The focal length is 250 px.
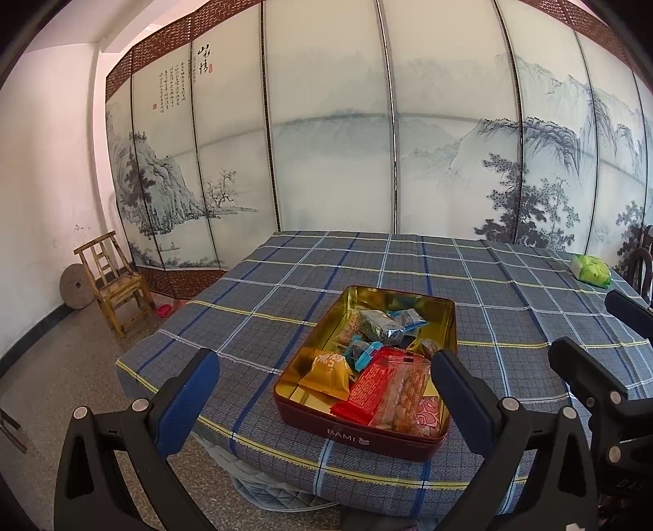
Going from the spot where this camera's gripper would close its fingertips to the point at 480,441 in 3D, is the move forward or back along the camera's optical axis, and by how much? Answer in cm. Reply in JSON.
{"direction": "back", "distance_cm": 7.3}

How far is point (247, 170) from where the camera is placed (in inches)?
40.27

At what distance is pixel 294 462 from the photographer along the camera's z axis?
205 mm

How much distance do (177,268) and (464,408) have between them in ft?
5.788

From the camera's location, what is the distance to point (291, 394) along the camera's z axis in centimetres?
27.7

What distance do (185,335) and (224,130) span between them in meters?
1.012

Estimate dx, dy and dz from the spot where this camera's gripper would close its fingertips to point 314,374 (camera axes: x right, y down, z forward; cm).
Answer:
(-1.2, 7.9, 15.3)

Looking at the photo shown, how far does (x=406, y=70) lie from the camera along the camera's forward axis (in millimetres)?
635

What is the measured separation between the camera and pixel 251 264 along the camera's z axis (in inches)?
25.67

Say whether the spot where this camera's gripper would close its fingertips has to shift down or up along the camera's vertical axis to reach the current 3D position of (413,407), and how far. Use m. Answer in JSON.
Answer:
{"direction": "down", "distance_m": 0.087}

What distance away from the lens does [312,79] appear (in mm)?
743

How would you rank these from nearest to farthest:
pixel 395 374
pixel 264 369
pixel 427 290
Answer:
pixel 395 374 → pixel 264 369 → pixel 427 290

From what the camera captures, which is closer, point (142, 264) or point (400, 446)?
point (400, 446)

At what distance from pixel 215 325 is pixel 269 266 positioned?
0.810 feet

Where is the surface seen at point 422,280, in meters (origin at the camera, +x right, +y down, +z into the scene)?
(0.209, 0.004, 0.511)

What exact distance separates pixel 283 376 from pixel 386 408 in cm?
11.1

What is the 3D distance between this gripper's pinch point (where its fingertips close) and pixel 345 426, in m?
0.119

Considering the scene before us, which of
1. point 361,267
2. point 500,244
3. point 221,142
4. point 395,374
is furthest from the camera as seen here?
point 221,142

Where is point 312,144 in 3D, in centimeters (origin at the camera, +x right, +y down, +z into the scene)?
(-5.0, -51.5, 87.2)

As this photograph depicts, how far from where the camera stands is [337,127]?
815 mm

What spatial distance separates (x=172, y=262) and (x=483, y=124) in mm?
1863

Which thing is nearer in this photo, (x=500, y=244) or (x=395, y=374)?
(x=395, y=374)

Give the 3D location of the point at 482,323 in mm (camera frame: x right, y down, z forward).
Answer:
(265, 77, 360)

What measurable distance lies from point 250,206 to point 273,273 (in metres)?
0.650

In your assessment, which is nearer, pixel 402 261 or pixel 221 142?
pixel 402 261

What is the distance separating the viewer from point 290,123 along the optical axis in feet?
2.795

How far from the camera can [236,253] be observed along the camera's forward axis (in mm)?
1285
